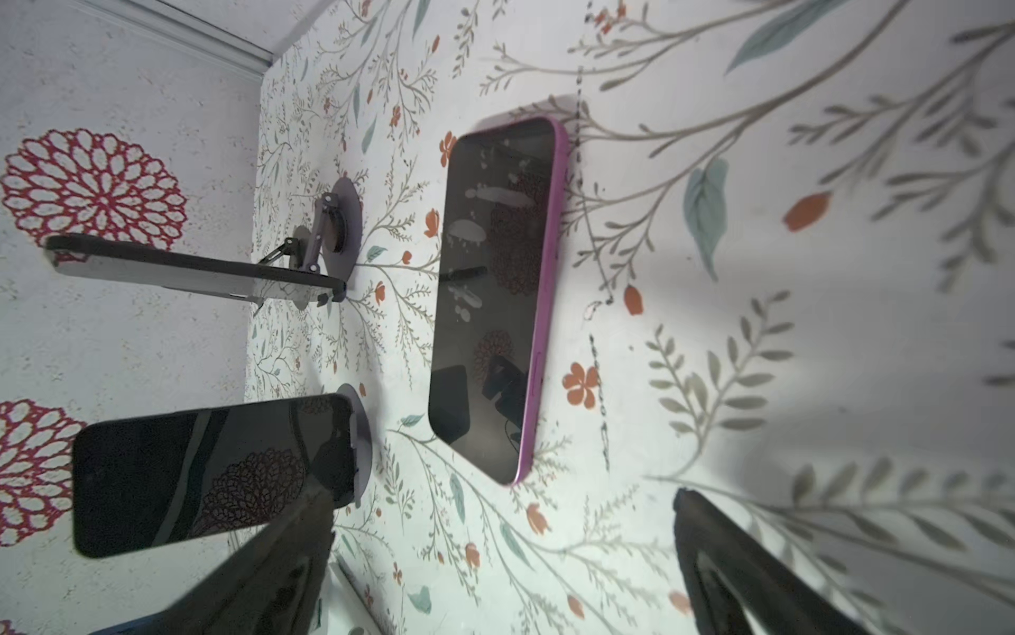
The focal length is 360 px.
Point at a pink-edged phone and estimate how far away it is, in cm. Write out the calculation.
Position in the image: (509, 162)
Opposite edges: (478, 466), (511, 124)
Span in the image = sqrt((511 - 478)^2 + (466 - 124)^2) = 344 px
Actual span: about 14.5 cm
Distance = focal length * actual span / span in the image = 360 * 14.5 / 344 = 15.2 cm
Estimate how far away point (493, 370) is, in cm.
15.9
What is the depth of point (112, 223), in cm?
50.2
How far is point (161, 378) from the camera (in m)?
0.572
